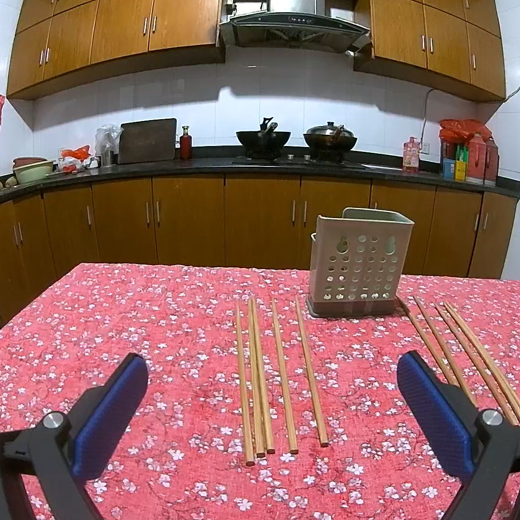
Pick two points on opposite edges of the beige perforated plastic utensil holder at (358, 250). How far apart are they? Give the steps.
Actual size ≈ 15.5 cm
Edges: (357, 316), (364, 208)
Size in pixels = √((364 − 357)² + (316 − 208)²) = 108 px
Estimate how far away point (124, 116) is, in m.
1.714
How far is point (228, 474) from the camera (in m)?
0.191
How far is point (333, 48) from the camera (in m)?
1.561
